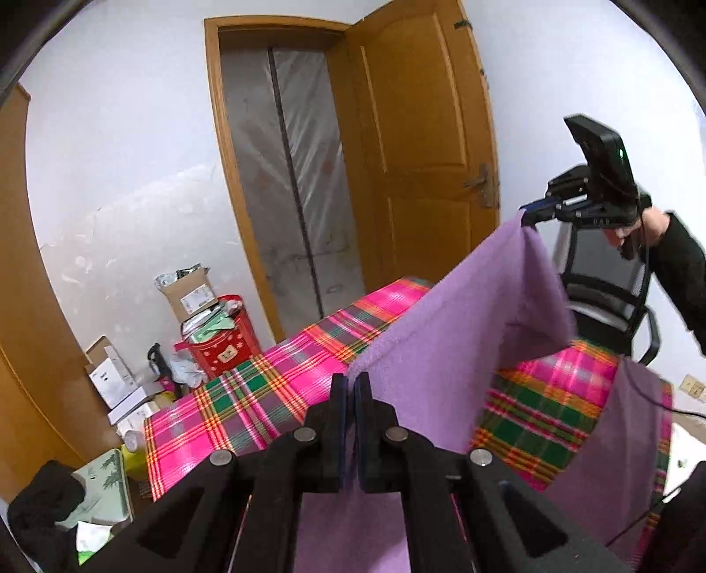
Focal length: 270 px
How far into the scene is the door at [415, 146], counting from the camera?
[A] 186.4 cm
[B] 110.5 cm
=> [B]
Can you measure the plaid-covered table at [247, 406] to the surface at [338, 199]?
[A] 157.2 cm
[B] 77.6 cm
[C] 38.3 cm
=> [A]
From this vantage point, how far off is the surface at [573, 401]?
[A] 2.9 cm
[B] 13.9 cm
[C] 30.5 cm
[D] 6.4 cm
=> [C]
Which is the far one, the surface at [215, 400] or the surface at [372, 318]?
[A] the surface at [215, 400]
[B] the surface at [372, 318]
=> [B]
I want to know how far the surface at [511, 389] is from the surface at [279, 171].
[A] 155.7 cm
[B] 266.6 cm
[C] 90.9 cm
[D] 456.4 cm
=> [A]
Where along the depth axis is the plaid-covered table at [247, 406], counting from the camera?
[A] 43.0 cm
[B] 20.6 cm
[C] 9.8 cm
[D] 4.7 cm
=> [A]
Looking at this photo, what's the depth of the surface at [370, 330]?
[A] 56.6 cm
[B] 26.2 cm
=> [A]
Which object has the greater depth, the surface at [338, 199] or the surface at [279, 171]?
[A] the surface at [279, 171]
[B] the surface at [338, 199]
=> [B]
